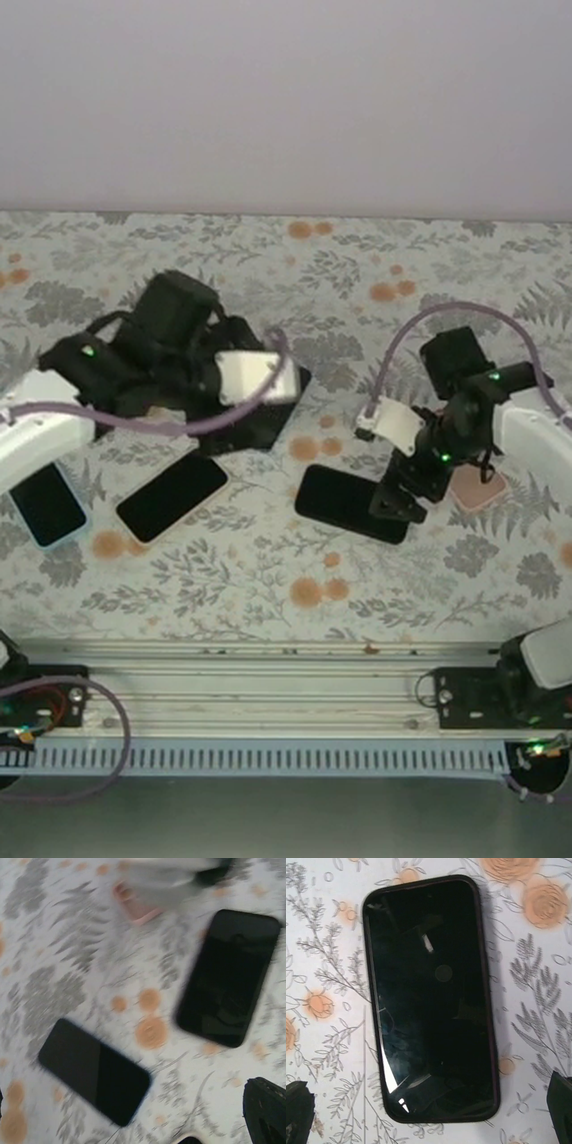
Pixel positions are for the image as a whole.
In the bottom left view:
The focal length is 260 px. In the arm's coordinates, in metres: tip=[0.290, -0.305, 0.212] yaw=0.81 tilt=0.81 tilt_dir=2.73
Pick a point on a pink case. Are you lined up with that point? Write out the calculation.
Pink case: at (133, 910)
Going straight down, the gripper lands at: (187, 1086)
Offset right in the picture ≈ -0.050 m
Offset up in the picture ≈ 0.231 m
Picture right, in the arm's axes = (cos(yaw), sin(yaw)) = (cos(0.81), sin(0.81)) = (0.689, 0.724)
Picture up, in the arm's axes = (-sin(yaw), cos(yaw)) = (-0.724, 0.689)
Move = offset right × picture right + offset up × picture up = -0.050 × (0.689, 0.724) + 0.231 × (-0.724, 0.689) = (-0.202, 0.123) m
New position = tip + move = (0.290, -0.305) + (-0.202, 0.123) = (0.088, -0.182) m
Length of the move = √((-0.202)² + 0.123²) = 0.237 m
Lined up (within 0.02 m)? 0.237 ≥ 0.02, so no
